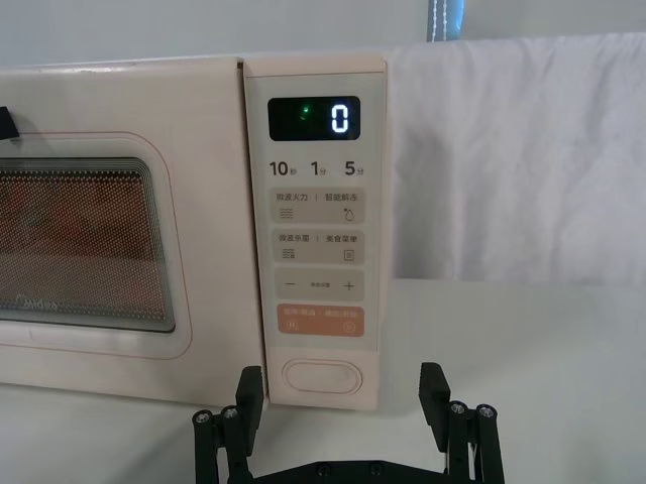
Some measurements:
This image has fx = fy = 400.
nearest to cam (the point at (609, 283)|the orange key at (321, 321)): orange key at (321, 321)
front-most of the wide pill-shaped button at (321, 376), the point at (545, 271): wide pill-shaped button at (321, 376)
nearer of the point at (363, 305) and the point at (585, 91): point at (363, 305)
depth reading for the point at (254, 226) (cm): 25.5
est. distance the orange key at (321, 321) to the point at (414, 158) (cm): 37.0
